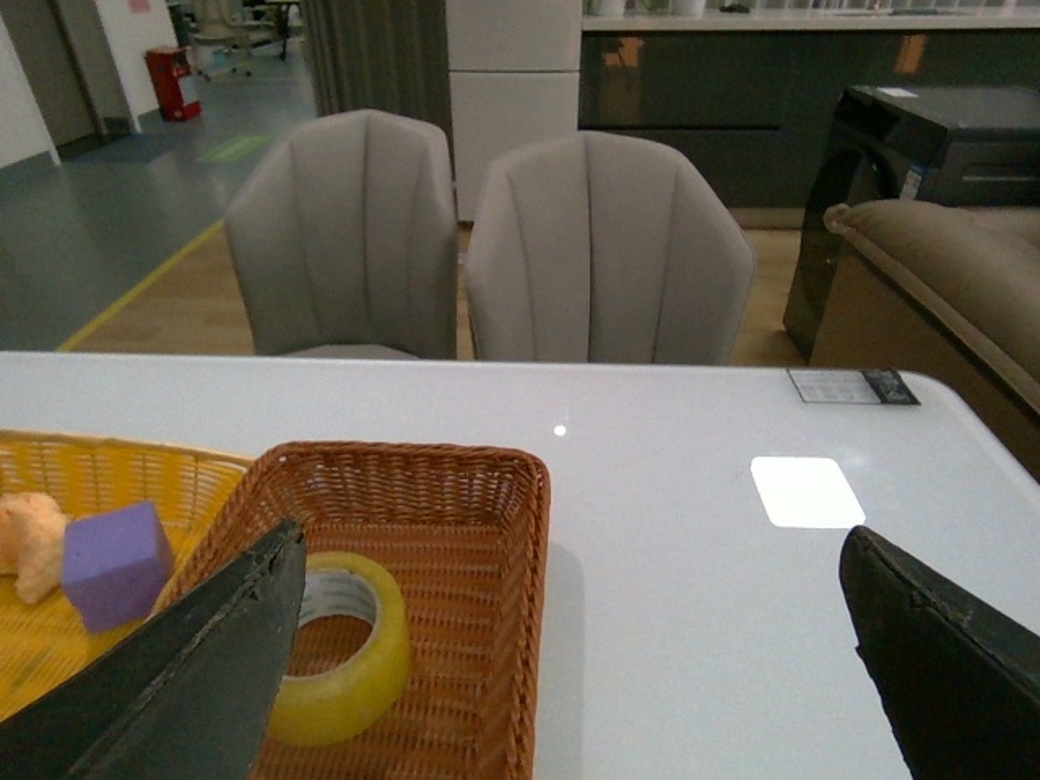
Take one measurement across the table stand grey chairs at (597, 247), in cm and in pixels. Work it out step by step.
Actual span: about 41.3 cm
Edges: (468, 246), (751, 250)
Span in pixels = sqrt((751 - 468)^2 + (250 - 246)^2) = 283 px
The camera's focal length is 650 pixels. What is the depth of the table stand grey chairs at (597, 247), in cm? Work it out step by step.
Distance = focal length * actual span / span in pixels = 650 * 41.3 / 283 = 94.9 cm
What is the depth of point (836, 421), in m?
0.738
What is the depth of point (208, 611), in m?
0.076
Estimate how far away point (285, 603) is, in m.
0.091
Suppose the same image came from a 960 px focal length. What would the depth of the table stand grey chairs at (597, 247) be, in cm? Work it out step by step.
Distance = focal length * actual span / span in pixels = 960 * 41.3 / 283 = 140.1 cm
